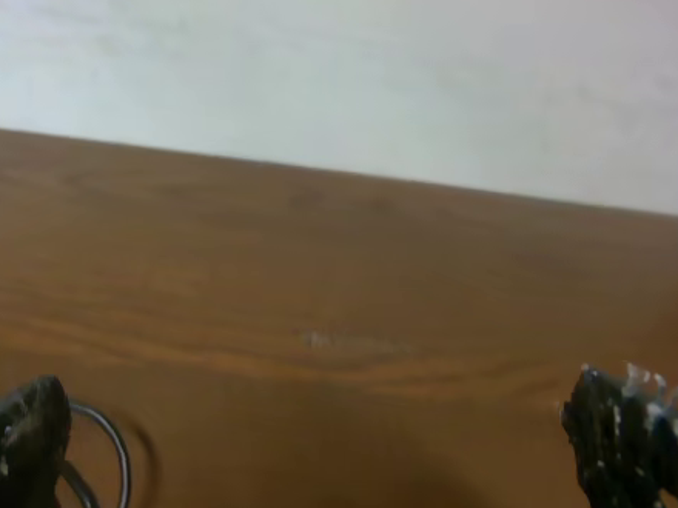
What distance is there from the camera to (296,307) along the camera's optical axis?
0.38 metres

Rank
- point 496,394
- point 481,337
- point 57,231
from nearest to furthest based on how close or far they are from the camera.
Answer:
1. point 496,394
2. point 481,337
3. point 57,231

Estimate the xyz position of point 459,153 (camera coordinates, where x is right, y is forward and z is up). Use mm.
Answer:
(145, 612, 122)

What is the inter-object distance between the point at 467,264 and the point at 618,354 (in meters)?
0.14

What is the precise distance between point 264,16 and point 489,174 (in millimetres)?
325

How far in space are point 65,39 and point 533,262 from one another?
1.798ft

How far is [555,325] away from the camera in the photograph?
0.42 meters

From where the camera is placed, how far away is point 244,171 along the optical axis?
1.877 feet

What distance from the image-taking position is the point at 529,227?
0.56 meters

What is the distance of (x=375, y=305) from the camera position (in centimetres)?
40.1

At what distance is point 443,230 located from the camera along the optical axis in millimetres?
526

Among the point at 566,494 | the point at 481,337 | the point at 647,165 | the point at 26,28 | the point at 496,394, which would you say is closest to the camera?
the point at 566,494

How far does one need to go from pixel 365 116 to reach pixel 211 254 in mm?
267

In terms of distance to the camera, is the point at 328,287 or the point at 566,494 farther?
the point at 328,287

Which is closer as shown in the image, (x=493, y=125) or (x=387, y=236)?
(x=387, y=236)

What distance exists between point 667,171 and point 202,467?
643 millimetres

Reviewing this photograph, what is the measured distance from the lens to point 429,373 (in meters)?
0.35

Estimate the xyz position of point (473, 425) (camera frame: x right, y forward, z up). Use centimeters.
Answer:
(8.3, 31.6, -10.6)

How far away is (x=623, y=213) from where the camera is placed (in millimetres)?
642

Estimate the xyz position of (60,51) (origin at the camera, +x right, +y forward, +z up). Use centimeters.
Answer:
(-31.0, 53.0, 22.6)

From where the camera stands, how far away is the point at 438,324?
1.296 ft

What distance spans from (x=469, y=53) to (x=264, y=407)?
442mm

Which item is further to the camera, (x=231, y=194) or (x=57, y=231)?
(x=231, y=194)
